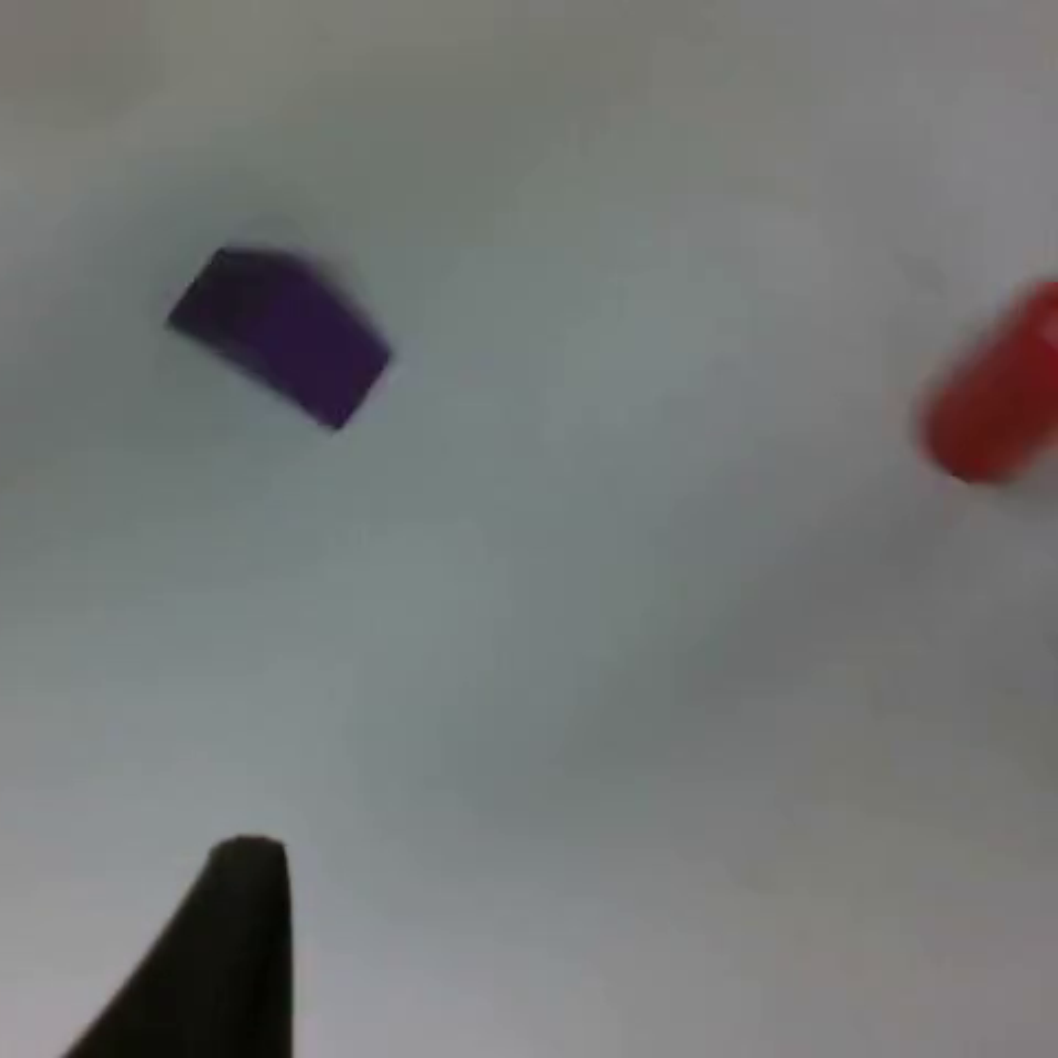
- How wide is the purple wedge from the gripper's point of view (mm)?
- 33 mm
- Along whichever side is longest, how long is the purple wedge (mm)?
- 58 mm
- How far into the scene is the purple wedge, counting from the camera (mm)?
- 347 mm
